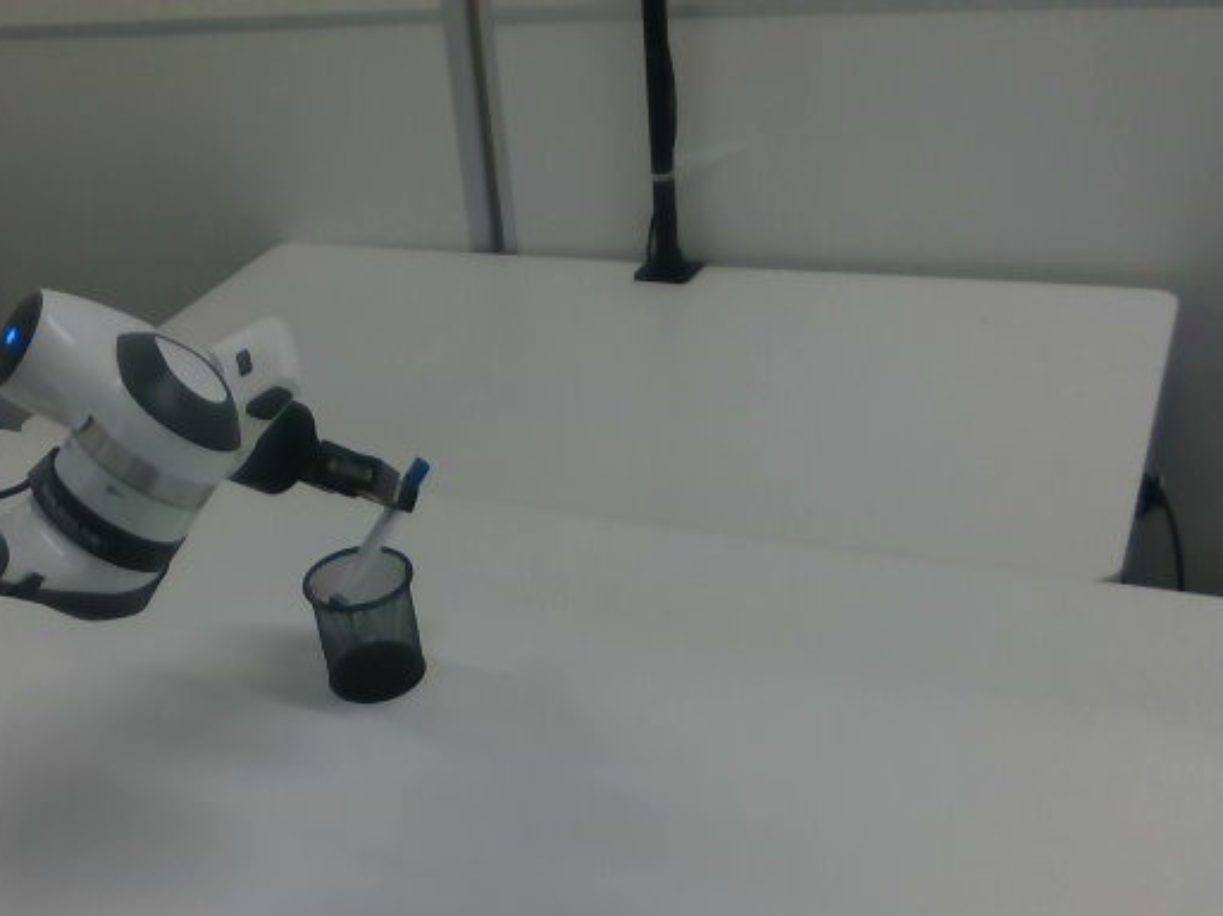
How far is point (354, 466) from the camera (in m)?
1.081
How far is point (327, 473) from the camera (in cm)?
108.2
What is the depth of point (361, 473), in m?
1.079
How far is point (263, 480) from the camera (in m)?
1.064
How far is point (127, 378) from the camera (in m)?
0.894
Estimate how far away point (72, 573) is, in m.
0.905
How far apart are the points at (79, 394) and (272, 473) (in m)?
0.191
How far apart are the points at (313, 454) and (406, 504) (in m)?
0.117
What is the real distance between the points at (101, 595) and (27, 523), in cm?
6.4
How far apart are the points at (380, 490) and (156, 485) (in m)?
0.241
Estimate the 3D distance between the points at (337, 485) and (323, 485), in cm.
1.3
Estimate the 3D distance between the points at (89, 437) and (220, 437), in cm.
8.0
